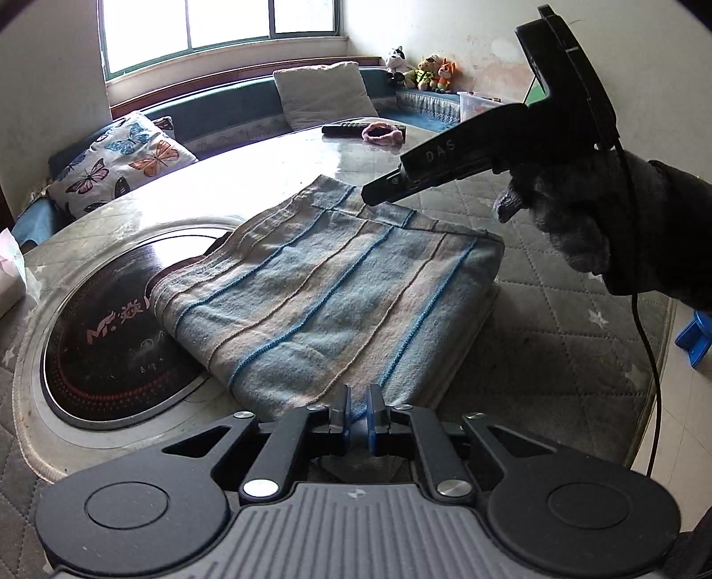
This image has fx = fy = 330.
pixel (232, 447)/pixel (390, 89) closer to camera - pixel (232, 447)
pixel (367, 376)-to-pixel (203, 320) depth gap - 37 millimeters
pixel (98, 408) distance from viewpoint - 181 millimeters
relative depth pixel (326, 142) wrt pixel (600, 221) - 386 millimeters
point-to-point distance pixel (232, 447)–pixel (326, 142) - 587 millimeters
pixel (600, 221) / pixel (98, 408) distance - 366 millimeters
